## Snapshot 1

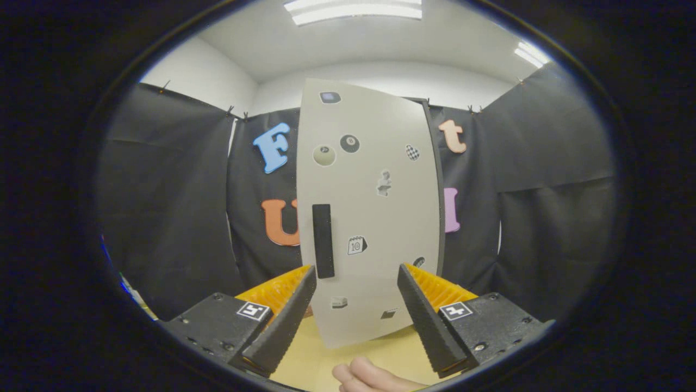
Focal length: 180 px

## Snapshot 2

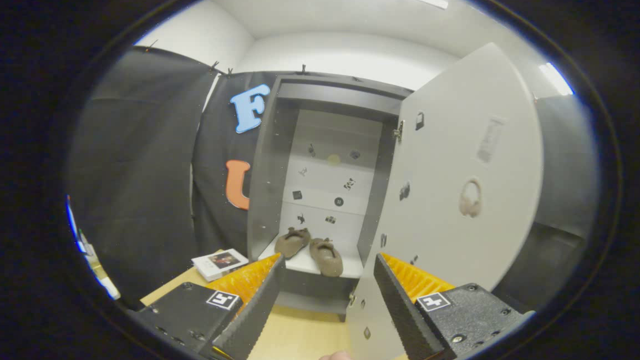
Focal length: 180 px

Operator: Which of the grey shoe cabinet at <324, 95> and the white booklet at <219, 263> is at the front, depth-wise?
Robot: the grey shoe cabinet
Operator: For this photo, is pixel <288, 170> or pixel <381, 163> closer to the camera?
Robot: pixel <381, 163>
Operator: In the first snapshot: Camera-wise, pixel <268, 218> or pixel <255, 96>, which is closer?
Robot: pixel <268, 218>
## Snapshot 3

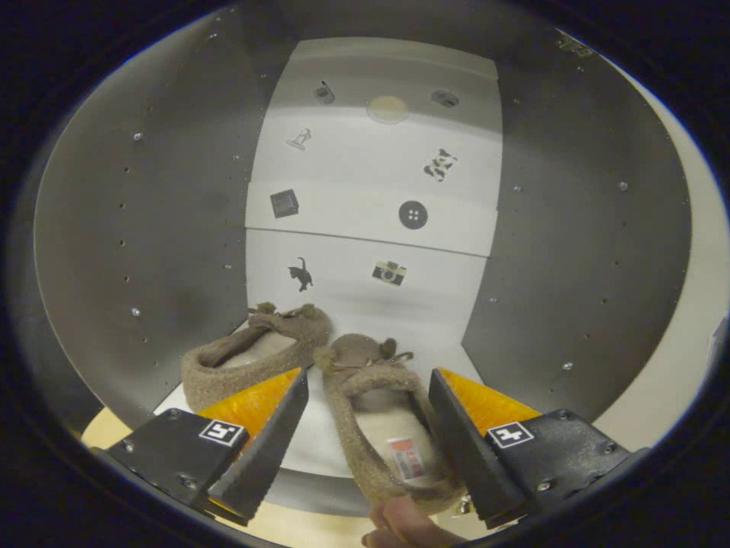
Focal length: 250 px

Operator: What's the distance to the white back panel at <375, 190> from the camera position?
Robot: 33.8 cm
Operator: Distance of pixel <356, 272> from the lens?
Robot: 37.8 cm
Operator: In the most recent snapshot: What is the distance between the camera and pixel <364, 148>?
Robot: 31.7 cm
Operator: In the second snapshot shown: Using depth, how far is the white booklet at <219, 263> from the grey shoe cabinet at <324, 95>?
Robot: 88.6 cm
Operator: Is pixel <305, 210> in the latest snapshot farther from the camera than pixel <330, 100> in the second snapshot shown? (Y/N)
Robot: N
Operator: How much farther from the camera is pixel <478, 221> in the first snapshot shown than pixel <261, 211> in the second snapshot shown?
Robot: 34.9 cm
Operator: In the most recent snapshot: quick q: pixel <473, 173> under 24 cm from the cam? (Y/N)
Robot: N
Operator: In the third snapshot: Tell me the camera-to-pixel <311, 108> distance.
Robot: 29.3 cm
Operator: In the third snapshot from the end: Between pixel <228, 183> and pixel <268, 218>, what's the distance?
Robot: 38.6 cm
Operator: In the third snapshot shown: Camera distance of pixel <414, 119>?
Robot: 29.6 cm
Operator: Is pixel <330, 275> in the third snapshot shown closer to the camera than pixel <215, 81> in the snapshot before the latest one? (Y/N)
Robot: Y
